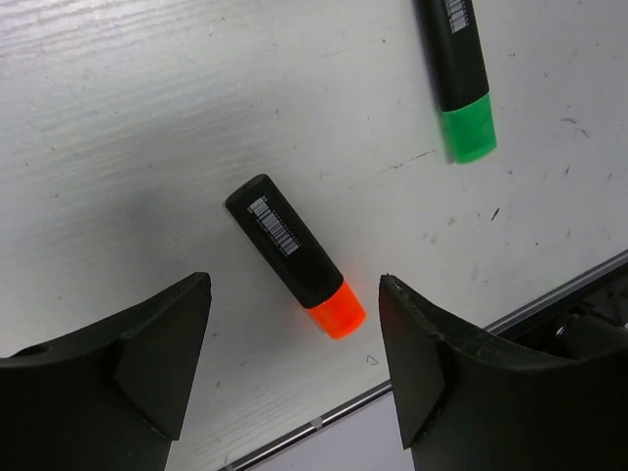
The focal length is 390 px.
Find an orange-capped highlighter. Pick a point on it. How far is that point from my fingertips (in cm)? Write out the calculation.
Where the fingertips would meet: at (292, 282), depth: about 14.9 cm
Orange-capped highlighter: at (273, 226), depth: about 18.1 cm
Forward = object depth - fingertip depth = 18.1 - 14.9 = 3.2 cm
Right of the fingertips: about -1.0 cm
Down from the fingertips: about -2.3 cm
Distance = sqrt(forward^2 + right^2 + down^2) = sqrt(3.2^2 + (-1.0)^2 + (-2.3)^2) = 4.1 cm
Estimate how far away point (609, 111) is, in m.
0.259
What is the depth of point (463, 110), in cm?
19.5
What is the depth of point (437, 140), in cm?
21.4
